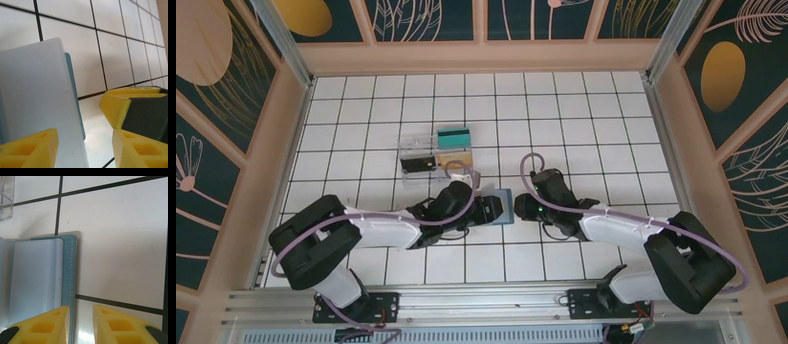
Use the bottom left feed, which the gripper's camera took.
> how much do i slide the jaws over and up or down so they're lined up on the slate-blue card holder at (69, 267)
10 mm left and 14 mm up
> How far ahead, along the approach direction, is the slate-blue card holder at (69, 267) from the gripper fingers?
Approx. 38 mm
